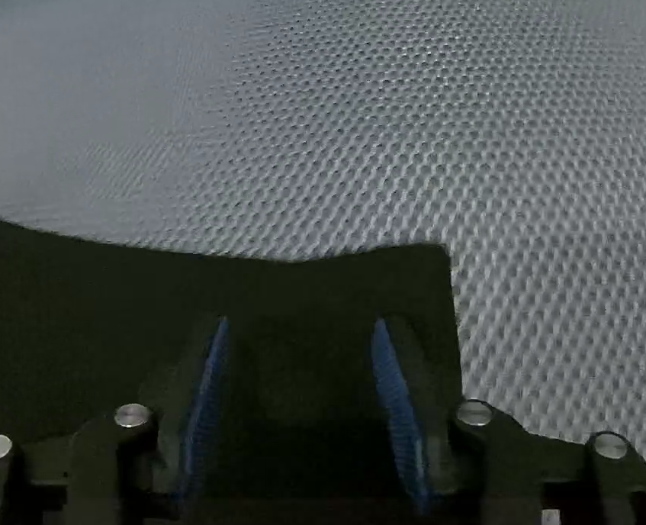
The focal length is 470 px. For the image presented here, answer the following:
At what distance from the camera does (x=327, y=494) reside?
0.14 m

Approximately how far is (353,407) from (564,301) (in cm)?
7.8

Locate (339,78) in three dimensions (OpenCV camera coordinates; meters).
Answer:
(0.008, -0.081, 0.199)

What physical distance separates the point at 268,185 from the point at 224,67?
79 mm

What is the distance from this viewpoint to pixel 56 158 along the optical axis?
0.706 ft

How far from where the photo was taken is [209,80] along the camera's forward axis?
0.21m

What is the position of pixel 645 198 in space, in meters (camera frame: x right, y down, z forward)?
(0.125, -0.021, 0.149)

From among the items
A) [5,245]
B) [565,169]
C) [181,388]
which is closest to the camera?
[181,388]

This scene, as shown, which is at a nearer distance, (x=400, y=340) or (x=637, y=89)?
(x=400, y=340)

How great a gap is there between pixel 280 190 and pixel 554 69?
0.437ft

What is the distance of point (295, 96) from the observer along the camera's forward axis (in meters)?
0.20

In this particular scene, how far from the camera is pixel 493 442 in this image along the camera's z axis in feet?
0.25

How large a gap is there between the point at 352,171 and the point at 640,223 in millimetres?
115

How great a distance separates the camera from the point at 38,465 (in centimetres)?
7.0

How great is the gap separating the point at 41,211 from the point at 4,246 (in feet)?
0.09

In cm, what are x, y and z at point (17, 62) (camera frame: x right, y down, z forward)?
(-22.6, -14.1, 27.0)

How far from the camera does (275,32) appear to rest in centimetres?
22.0

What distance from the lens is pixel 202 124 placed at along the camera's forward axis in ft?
0.67

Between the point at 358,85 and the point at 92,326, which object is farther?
the point at 358,85

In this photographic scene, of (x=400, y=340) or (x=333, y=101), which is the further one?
(x=333, y=101)

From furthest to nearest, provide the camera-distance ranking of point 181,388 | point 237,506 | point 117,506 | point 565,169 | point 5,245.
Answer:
point 5,245 > point 565,169 > point 237,506 > point 181,388 > point 117,506

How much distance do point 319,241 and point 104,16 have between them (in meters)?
0.24

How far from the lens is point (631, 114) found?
16.3 centimetres
